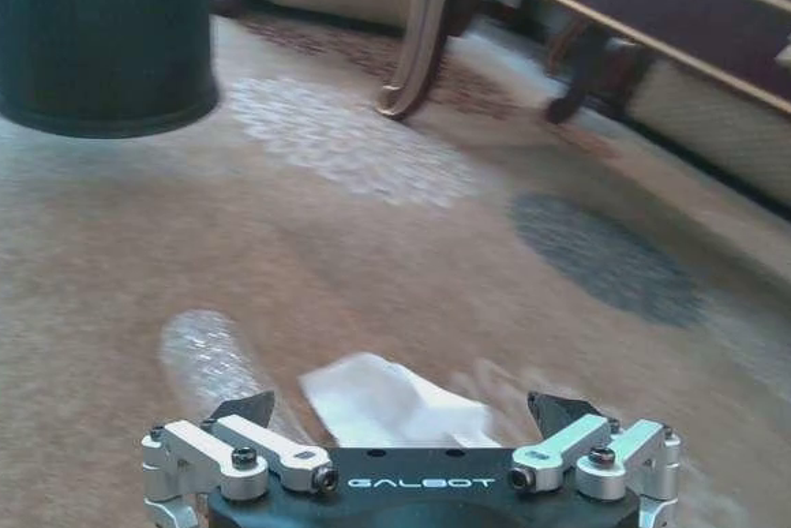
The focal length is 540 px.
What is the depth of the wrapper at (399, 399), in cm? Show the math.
Actual size ≈ 13.4 cm
Endpoints: (307, 399), (468, 399)
Size in pixels = 468 - 307 = 161 px
Distance from the camera = focal length * actual size / size in pixels = 540 * 13.4 / 161 = 44.9 cm
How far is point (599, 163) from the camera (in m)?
1.41
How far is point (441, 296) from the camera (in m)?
0.64
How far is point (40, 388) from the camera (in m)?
0.37
